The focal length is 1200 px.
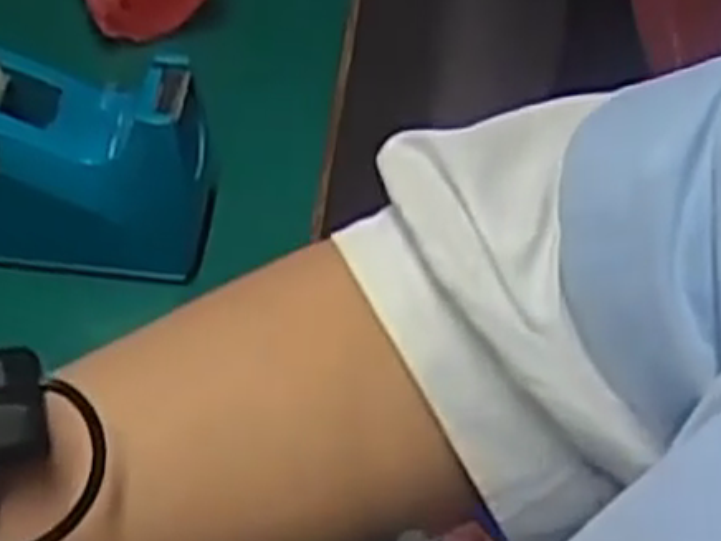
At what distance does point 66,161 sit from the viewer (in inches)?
17.05

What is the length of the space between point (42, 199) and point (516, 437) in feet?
0.674

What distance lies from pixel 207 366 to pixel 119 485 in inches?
1.61

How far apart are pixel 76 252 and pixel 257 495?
17.6cm

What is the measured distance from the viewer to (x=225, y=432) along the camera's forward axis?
309mm

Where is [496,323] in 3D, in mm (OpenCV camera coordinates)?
(34, 14, 315)

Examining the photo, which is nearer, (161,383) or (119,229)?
(161,383)

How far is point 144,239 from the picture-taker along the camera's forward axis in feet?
1.472

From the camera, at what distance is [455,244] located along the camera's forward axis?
0.325 metres

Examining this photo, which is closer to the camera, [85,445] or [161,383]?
[85,445]

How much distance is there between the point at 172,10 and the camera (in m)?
0.572

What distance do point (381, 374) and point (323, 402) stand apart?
17mm

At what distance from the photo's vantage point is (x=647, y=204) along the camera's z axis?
0.972ft

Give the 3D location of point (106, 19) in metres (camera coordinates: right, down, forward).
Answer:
(-0.121, -0.119, 0.561)

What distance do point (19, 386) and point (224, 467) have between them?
6.0cm

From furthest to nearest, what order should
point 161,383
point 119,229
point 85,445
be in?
point 119,229 > point 161,383 > point 85,445

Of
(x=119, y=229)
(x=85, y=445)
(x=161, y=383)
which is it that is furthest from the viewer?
(x=119, y=229)

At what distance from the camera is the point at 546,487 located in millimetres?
339

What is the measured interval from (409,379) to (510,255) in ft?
0.140

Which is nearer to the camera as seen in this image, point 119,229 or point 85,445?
point 85,445

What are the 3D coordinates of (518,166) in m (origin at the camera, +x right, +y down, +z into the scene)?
(0.043, -0.029, 0.352)

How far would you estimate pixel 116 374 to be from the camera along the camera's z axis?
0.325 metres

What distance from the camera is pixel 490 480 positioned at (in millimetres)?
332
